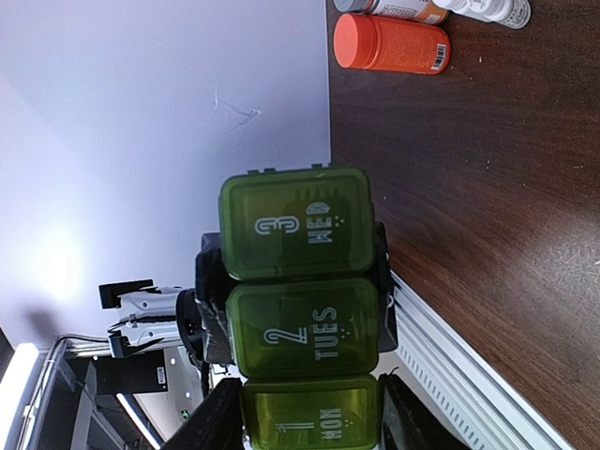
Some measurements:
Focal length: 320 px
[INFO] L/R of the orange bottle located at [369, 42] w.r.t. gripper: right
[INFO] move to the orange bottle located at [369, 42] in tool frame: 53 mm right, then 132 mm up, then 216 mm forward
